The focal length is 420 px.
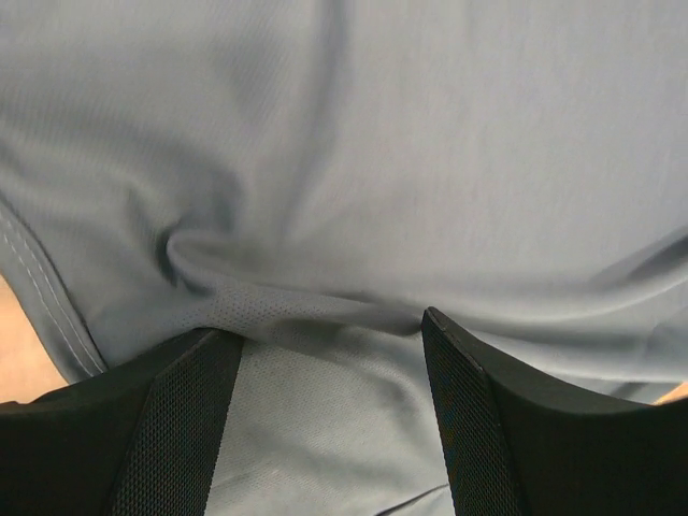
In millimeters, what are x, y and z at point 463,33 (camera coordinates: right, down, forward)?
(46, -90, 164)

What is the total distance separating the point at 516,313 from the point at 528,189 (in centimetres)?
6.1

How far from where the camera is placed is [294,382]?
185 mm

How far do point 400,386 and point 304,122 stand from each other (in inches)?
4.92

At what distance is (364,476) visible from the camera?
0.681ft

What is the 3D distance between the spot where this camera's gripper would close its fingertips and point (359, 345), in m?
0.041

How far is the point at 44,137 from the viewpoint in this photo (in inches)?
4.95

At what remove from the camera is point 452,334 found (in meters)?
0.113

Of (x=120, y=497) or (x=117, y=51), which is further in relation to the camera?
(x=117, y=51)

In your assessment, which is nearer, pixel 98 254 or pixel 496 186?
pixel 98 254

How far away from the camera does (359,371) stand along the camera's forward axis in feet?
0.628

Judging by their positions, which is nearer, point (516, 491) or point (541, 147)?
point (516, 491)

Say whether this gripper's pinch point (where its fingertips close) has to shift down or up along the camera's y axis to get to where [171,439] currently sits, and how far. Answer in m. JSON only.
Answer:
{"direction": "down", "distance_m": 0.020}

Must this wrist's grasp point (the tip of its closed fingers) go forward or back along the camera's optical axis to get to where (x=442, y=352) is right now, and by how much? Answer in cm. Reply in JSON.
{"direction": "back", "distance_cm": 3.0}

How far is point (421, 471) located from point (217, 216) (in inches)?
6.49

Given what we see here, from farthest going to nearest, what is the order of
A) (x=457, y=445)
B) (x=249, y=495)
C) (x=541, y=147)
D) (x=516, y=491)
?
(x=541, y=147) > (x=249, y=495) > (x=457, y=445) > (x=516, y=491)

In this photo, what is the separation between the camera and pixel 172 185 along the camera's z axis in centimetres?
14.6

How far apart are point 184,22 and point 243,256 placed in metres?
0.079

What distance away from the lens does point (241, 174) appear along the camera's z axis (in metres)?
0.148

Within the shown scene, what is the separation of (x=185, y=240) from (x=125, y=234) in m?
0.020

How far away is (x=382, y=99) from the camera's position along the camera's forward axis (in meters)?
0.161

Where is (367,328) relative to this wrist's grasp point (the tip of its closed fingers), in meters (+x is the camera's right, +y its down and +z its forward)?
(0.015, 0.009, 0.032)

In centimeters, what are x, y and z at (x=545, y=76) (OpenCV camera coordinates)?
(9.0, -8.4, 18.8)

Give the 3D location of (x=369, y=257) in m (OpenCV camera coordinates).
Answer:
(0.009, -0.002, 0.178)

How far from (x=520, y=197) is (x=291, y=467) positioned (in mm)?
167

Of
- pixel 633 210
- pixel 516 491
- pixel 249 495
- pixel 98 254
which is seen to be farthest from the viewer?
pixel 633 210

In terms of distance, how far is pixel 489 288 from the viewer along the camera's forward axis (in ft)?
0.667
